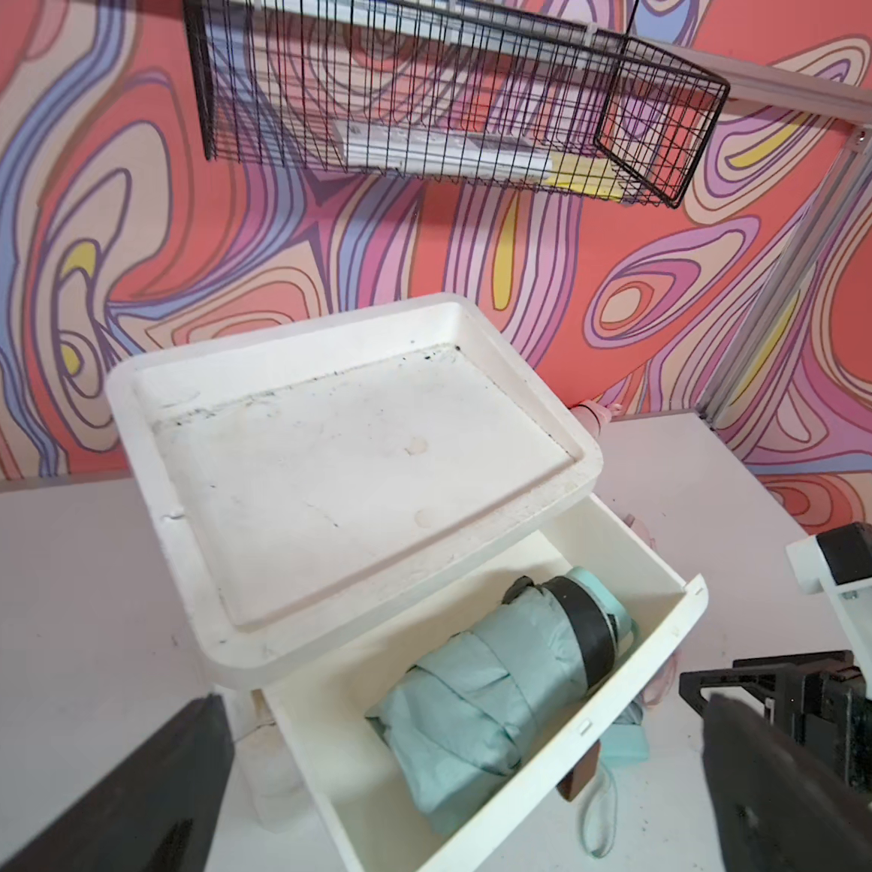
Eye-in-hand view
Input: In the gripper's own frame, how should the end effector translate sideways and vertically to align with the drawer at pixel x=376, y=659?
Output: Move 5.4 centimeters left and 17.1 centimeters down.
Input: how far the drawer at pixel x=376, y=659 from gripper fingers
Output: Something like 24.3 centimeters.
